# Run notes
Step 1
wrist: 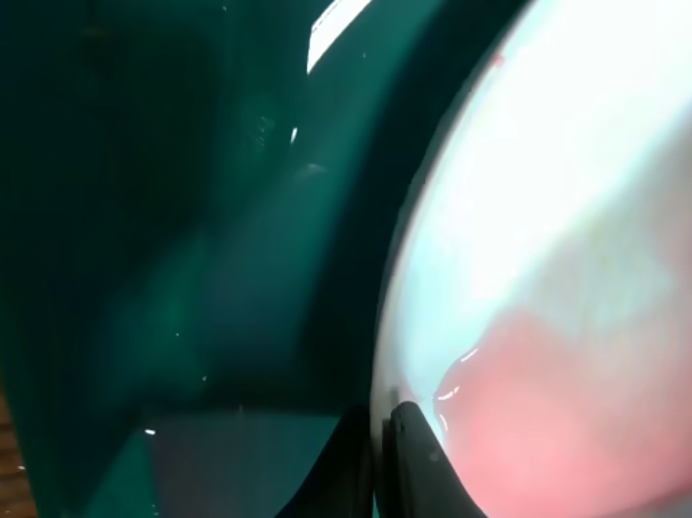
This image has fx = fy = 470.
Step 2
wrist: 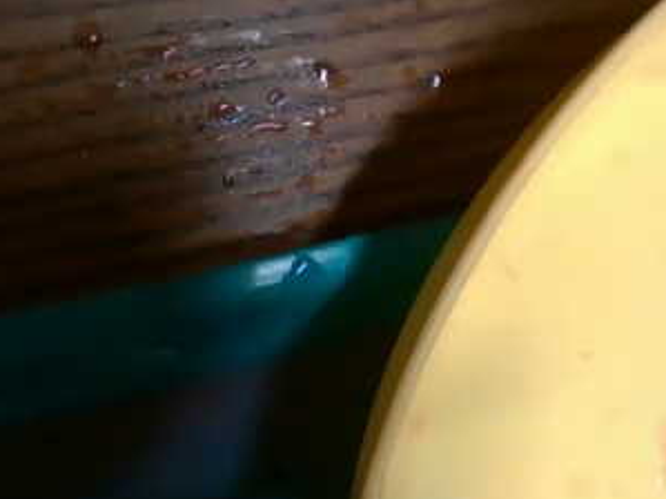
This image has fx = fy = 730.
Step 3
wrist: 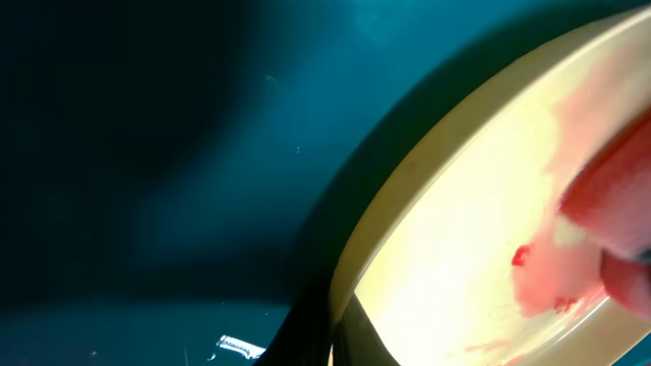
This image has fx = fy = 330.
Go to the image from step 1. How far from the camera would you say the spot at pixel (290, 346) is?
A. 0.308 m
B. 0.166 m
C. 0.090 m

C

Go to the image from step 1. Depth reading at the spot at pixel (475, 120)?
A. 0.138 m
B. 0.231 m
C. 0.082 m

C

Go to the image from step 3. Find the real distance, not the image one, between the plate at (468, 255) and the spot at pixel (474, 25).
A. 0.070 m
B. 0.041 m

A

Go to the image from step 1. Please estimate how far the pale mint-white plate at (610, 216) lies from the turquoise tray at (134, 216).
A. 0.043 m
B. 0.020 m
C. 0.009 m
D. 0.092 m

D

